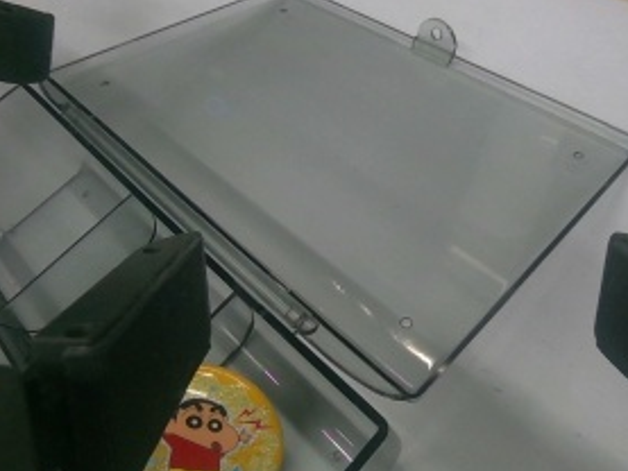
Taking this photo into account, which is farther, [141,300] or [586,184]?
[586,184]

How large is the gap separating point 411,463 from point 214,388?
5.8cm

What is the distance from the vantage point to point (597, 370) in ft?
0.439

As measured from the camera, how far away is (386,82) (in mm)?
206

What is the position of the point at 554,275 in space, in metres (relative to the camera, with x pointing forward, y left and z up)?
(0.149, -0.076, -0.012)

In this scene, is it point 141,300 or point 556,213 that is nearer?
point 141,300

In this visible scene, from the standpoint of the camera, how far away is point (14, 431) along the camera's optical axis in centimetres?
5.4

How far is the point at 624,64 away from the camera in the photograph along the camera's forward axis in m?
0.179

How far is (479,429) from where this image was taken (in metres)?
0.135

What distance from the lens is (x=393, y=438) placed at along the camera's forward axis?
0.139m

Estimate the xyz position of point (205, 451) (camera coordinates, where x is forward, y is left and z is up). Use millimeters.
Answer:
(131, 28, -56)

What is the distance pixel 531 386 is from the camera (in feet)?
0.448

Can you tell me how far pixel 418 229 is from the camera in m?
0.169

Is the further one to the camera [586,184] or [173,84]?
[173,84]

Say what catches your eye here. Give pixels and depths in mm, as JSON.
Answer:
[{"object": "round yellow cartoon badge", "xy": [209, 435], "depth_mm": 130}]

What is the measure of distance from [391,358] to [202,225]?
69mm

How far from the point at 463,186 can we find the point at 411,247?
1.19 inches

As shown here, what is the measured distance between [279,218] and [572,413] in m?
0.114
